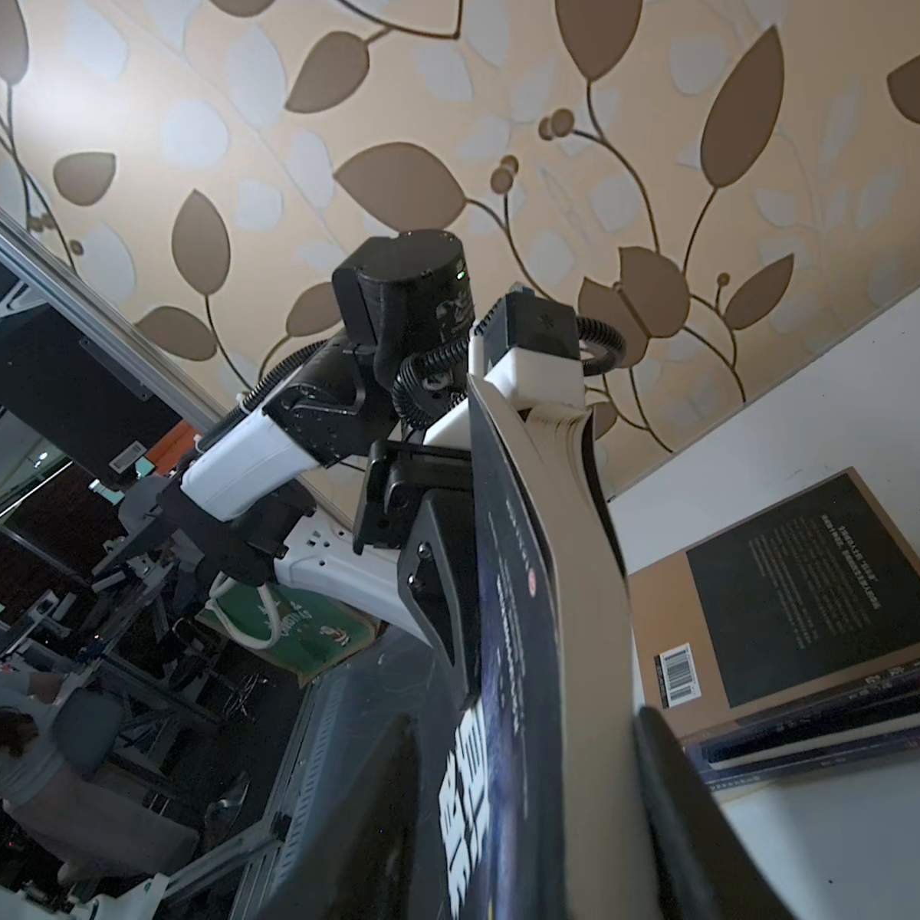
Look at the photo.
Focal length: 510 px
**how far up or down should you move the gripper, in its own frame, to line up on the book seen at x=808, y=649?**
Go 17 cm down.

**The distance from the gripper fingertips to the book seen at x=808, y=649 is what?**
The book seen at x=808, y=649 is 32 cm away.

